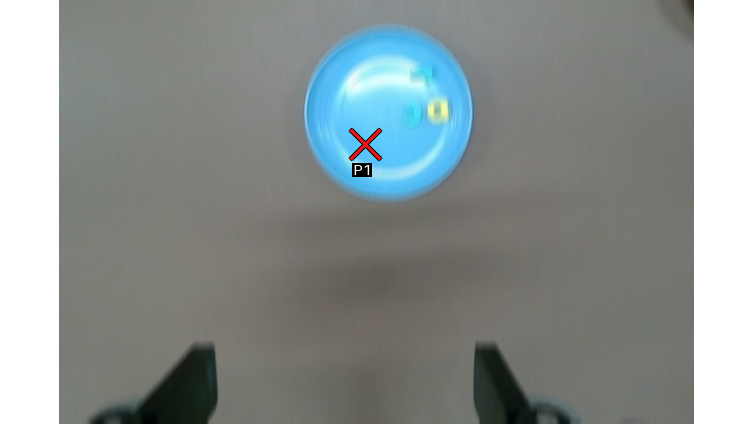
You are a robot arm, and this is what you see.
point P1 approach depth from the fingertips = 39cm.
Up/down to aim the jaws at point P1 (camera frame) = Up.
